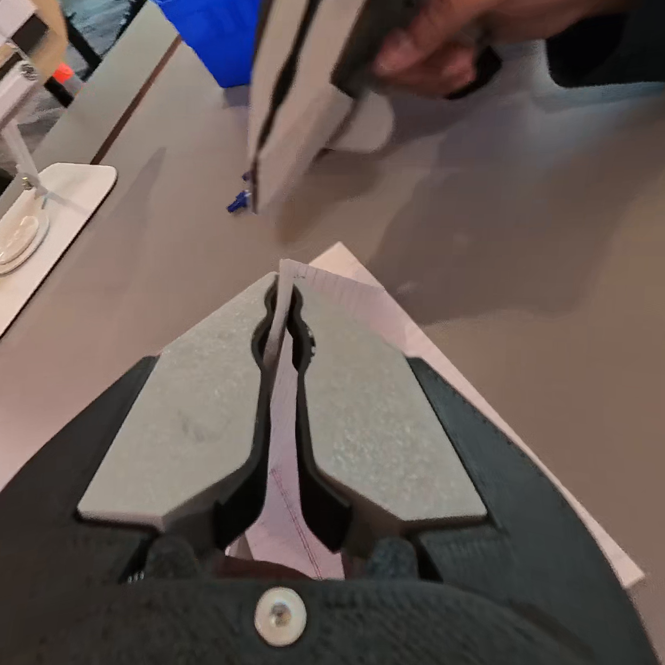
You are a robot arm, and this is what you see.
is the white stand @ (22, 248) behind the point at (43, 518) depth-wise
yep
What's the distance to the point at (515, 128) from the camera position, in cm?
27.0 cm or so.
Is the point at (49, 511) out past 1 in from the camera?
yep
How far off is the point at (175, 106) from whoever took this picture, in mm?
447 mm from the camera.
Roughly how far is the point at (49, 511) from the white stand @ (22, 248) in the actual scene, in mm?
That's roughly 451 mm.
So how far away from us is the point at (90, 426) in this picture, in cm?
Somewhere near 7.4 cm.
